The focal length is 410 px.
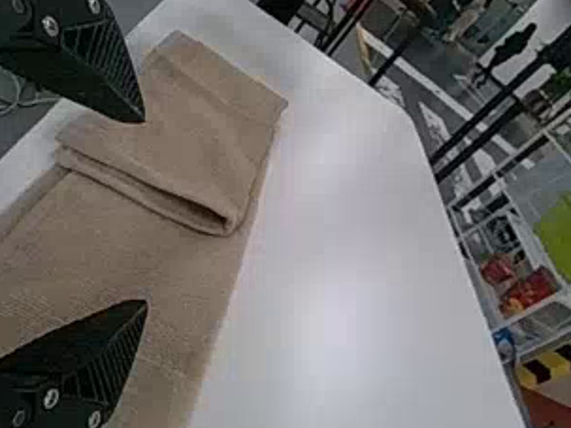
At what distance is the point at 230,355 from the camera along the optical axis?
0.316 m

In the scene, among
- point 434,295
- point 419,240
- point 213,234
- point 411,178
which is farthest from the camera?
point 411,178

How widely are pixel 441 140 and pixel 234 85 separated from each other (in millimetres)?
4062

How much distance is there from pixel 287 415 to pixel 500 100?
88.04 inches

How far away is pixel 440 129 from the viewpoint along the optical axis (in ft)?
14.649

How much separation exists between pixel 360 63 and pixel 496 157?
239.8 centimetres

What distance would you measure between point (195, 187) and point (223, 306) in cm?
12.5

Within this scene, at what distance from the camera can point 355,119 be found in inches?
30.91

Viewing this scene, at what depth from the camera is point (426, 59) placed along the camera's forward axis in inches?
268.61

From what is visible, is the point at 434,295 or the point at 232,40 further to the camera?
the point at 232,40

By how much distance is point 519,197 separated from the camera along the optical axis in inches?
81.35

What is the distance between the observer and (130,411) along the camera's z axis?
245 mm

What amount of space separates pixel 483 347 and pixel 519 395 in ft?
6.348

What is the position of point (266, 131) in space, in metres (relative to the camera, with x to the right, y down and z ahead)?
(-0.024, -0.108, 0.532)

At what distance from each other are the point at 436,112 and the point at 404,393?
4.986m

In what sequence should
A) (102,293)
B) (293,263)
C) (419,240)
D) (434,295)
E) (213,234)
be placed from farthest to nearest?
(419,240), (434,295), (293,263), (213,234), (102,293)

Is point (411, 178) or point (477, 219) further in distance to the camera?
point (477, 219)

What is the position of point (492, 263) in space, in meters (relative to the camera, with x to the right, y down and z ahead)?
(0.880, 0.208, 1.696)

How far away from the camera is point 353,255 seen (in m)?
0.495

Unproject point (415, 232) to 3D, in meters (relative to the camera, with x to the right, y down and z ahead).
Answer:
(0.202, 0.029, 0.625)

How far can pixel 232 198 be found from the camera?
413 millimetres

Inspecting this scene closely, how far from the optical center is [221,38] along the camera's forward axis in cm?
67.0

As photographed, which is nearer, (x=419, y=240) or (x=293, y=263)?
(x=293, y=263)
